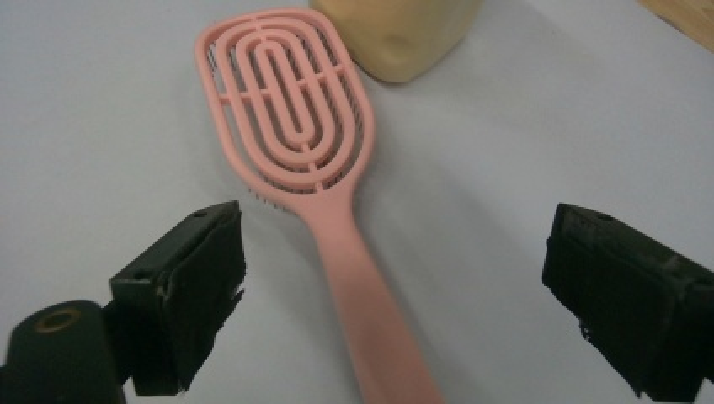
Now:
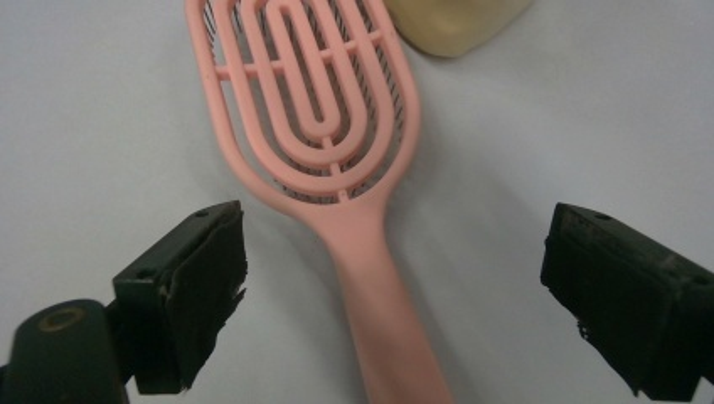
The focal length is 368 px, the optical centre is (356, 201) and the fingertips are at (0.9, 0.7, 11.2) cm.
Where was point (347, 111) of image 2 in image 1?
[320, 126]
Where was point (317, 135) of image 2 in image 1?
[297, 142]
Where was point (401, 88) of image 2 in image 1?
[360, 107]
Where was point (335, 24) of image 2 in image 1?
[308, 61]
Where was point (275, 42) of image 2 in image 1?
[262, 76]
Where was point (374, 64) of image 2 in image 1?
[339, 90]
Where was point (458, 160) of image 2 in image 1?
[412, 162]
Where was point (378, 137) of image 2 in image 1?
[343, 143]
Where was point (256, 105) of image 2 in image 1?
[251, 122]
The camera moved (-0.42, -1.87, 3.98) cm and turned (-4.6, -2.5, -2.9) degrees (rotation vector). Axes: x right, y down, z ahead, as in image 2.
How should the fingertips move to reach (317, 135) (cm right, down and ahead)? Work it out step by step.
Same point in image 1: (297, 142)
Lens distortion: small
Corrected for the turn = (297, 142) rotated by (4.6, 2.5, 2.9) degrees = (316, 109)
Disparity in y = 109 − 135 = -26 px
Pixels from centre = 109 − 201 = -92 px
Depth = (focal length × move down − pixels from centre × move ahead) / disparity = (368 × (-1.87) − (-92) × 3.98) / (-26) = (-688.16 − (-366.16)) / (-26) = -322 / (-26) = 12.4 cm
Right of the camera = (x − centre x) × depth / focal length = (317 − 356) × 12.4 / 368 = -1.3 cm
Down from the camera = (y − centre y) × depth / focal length = (135 − 201) × 12.4 / 368 = -2.2 cm
Offset = (right, down, depth) − fingertips = (-1.3, -2.2, 12.4) − (0.9, 0.7, 11.2) = (-2.2, -2.9, 1.2) cm
If I closed now, would that point be between the fingertips? no
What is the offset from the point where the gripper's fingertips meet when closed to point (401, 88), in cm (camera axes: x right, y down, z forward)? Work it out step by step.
Same point in image 1: (360, 107)
Lens distortion: small
Corrected for the turn = (360, 107) rotated by (4.6, 2.5, 2.9) degrees = (382, 75)
Disparity in x = 382 − 401 = -19 px
Pixels from centre = 382 − 356 = 26 px
Depth = (focal length × move right − pixels from centre × move ahead) / disparity = (368 × (-0.42) − 26 × 3.98) / (-19) = (-154.56 − 103.48) / (-19) = -258.04 / (-19) = 13.6 cm
Right of the camera = (x − centre x) × depth / focal length = (401 − 356) × 13.6 / 368 = 1.7 cm
Down from the camera = (y − centre y) × depth / focal length = (88 − 201) × 13.6 / 368 = -4.2 cm
Offset = (right, down, depth) − fingertips = (1.7, -4.2, 13.6) − (0.9, 0.7, 11.2) = (0.8, -4.9, 2.4) cm
If I closed now, would that point be between the fingertips? no
